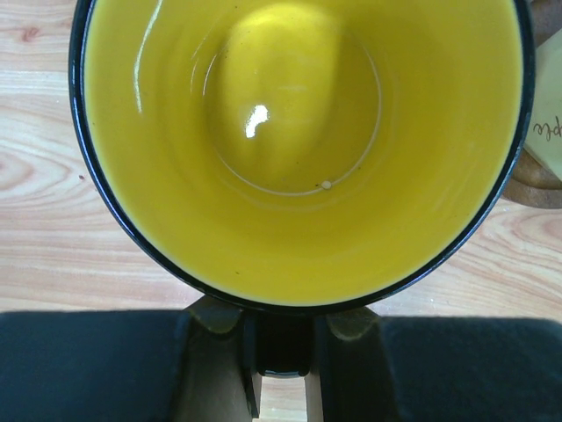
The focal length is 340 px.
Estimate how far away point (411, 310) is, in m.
0.194
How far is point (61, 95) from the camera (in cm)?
16.6
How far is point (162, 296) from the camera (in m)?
0.191
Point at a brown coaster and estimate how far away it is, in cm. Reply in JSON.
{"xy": [537, 189], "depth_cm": 16.7}
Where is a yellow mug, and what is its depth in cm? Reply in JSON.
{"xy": [299, 150], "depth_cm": 14.3}
